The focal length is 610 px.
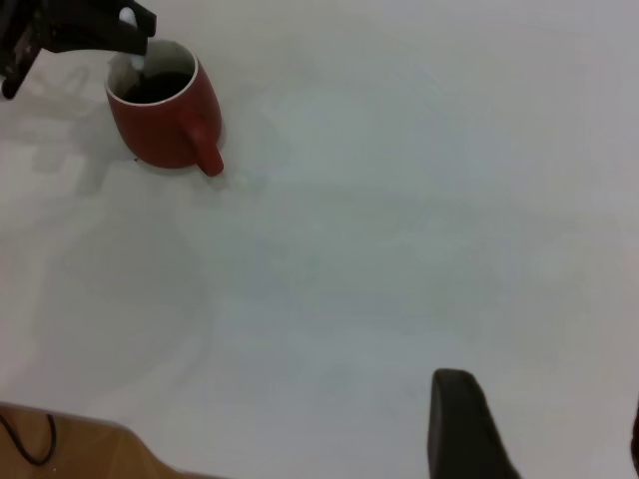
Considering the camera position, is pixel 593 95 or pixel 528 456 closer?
pixel 528 456

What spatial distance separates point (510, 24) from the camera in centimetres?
68.0

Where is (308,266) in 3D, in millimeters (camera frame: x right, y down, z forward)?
(-5, 20, 536)

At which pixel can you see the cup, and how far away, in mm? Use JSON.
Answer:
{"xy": [165, 124], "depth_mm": 536}

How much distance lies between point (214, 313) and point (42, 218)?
0.194 metres

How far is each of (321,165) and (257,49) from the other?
0.569ft

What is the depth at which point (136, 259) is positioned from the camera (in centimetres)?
54.4

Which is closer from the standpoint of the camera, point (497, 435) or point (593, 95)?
point (497, 435)

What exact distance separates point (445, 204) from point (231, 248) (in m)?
0.202

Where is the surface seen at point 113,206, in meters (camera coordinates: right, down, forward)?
(-0.188, -0.036, 0.573)

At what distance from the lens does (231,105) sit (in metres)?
0.632

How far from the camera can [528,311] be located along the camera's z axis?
0.510m

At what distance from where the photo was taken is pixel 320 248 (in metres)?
0.545

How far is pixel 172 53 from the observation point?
22.02 inches

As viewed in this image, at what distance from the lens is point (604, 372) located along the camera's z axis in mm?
484

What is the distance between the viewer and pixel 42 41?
0.481m

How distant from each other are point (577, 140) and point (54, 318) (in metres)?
0.511
